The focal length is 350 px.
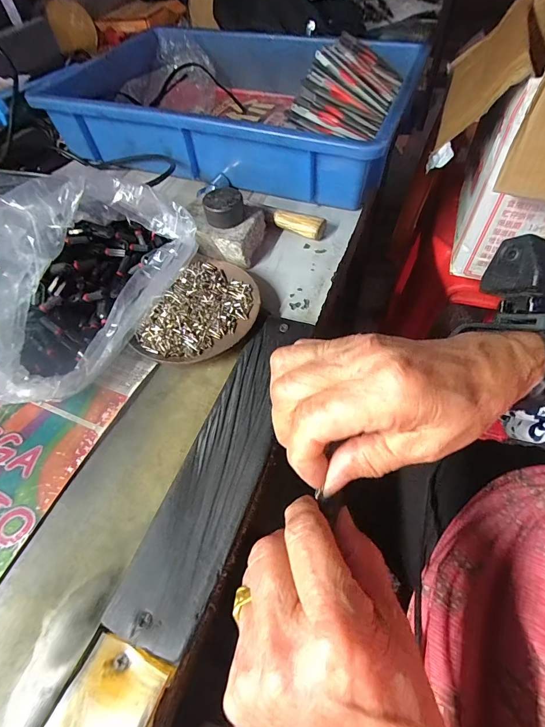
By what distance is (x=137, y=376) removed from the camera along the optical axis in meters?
0.28

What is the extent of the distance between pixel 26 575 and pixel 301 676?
0.599 feet

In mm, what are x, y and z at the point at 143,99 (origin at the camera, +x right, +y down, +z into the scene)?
(-192, -392, 519)

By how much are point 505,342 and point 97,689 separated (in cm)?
27.1

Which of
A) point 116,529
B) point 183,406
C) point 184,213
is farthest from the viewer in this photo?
point 184,213

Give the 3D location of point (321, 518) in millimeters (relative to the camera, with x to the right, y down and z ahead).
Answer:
(22, 69, 155)

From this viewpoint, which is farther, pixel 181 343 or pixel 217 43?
pixel 217 43

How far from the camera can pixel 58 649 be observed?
0.606 ft

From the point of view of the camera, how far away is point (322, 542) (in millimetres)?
143

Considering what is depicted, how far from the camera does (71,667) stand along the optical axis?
0.593ft

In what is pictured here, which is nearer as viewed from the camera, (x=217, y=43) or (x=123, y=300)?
(x=123, y=300)

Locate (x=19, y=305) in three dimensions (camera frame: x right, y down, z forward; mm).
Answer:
(-202, -47, 283)

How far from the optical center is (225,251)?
338 mm

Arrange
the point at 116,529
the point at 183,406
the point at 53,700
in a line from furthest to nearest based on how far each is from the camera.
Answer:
the point at 183,406 → the point at 116,529 → the point at 53,700

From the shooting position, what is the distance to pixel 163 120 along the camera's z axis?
37.2 cm

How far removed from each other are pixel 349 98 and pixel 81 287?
36.6cm

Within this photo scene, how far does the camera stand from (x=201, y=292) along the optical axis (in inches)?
11.95

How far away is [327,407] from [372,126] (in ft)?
1.32

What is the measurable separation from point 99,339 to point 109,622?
0.18 meters

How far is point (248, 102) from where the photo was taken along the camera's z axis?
0.56 meters

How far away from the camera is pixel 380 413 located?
143 millimetres

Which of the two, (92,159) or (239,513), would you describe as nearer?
(239,513)

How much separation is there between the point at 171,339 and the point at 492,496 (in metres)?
0.31
